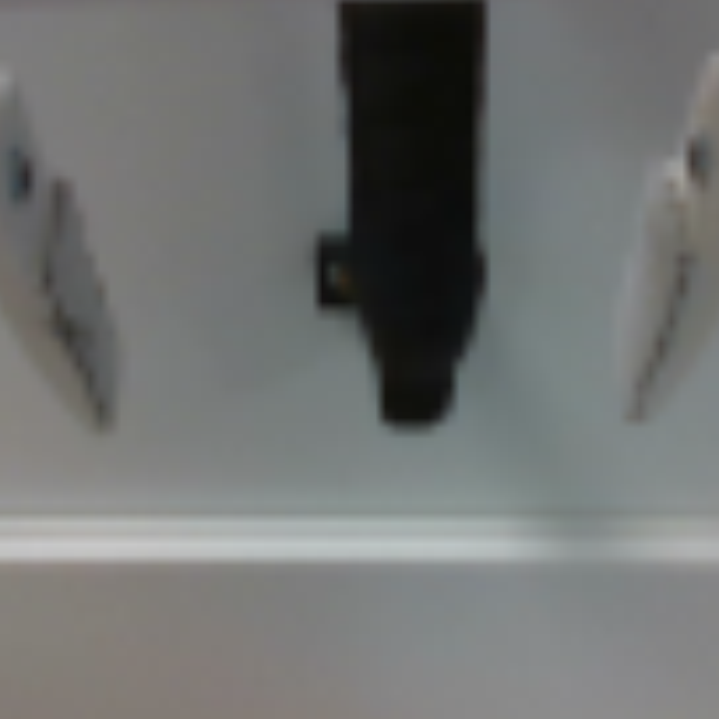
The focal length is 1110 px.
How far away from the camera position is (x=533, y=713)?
41.5 cm

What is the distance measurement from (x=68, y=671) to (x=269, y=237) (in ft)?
0.63

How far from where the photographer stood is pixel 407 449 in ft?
1.19

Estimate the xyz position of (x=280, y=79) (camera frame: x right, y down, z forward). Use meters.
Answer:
(-0.020, -0.072, 0.288)

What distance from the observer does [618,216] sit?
306mm

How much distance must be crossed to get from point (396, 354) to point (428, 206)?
39 millimetres

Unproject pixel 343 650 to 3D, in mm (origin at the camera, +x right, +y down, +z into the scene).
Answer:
(-6, 104, 399)

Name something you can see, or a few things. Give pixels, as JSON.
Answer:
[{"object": "black handle-like bar", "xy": [407, 195]}]

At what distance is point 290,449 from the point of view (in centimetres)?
36.4

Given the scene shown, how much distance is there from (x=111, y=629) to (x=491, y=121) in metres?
0.23

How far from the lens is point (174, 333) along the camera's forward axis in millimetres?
339

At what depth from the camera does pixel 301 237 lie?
0.32 metres

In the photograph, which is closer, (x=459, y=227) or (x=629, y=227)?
(x=459, y=227)

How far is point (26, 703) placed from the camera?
1.387 ft

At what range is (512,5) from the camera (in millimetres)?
274

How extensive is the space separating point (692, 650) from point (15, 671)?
24.2 cm

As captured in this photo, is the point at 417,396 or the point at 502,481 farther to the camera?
the point at 502,481

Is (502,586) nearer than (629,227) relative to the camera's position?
No
